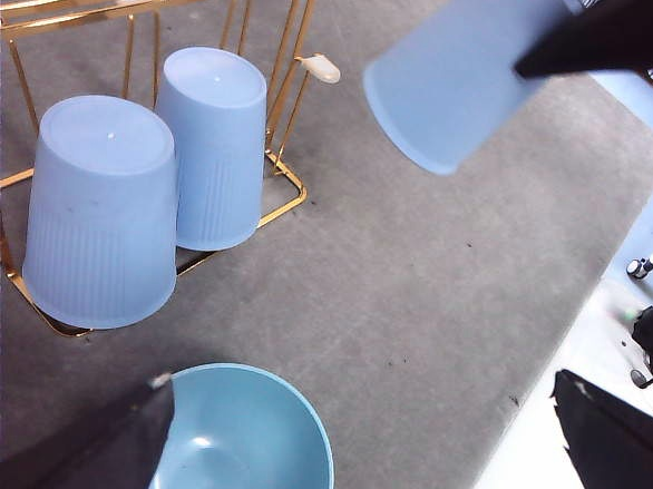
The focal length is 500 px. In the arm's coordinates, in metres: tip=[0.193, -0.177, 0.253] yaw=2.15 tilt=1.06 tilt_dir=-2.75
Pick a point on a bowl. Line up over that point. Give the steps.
Bowl: at (240, 456)
Where the gripper would land: below the image
Gap right in the image: about -0.008 m
Gap up in the image: about 0.051 m
Image right, in the arm's axes = (cos(yaw), sin(yaw)) = (cos(2.15), sin(2.15)) = (-0.547, 0.837)
Image up, in the arm's axes = (-sin(yaw), cos(yaw)) = (-0.837, -0.547)
Move = gap right * image right + gap up * image up = -0.008 * (-0.547, 0.837) + 0.051 * (-0.837, -0.547) = (-0.038, -0.035) m
Target = tip + move = (0.193, -0.177) + (-0.038, -0.035) = (0.155, -0.212) m
Distance to move = sqrt((-0.038)^2 + (-0.035)^2) = 0.052 m
Lined up already (within 0.02 m)? 0.052 >= 0.02, so no
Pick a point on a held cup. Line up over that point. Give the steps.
Held cup: at (457, 82)
Where the gripper would land: below the image
Gap right in the image: about 0.017 m
Gap up in the image: about 0.086 m
Image right, in the arm's axes = (cos(yaw), sin(yaw)) = (cos(2.15), sin(2.15)) = (-0.547, 0.837)
Image up, in the arm's axes = (-sin(yaw), cos(yaw)) = (-0.837, -0.547)
Move = gap right * image right + gap up * image up = 0.017 * (-0.547, 0.837) + 0.086 * (-0.837, -0.547) = (-0.081, -0.033) m
Target = tip + move = (0.193, -0.177) + (-0.081, -0.033) = (0.112, -0.210) m
Distance to move = sqrt((-0.081)^2 + (-0.033)^2) = 0.087 m
Lined up already (within 0.02 m)? 0.087 >= 0.02, so no
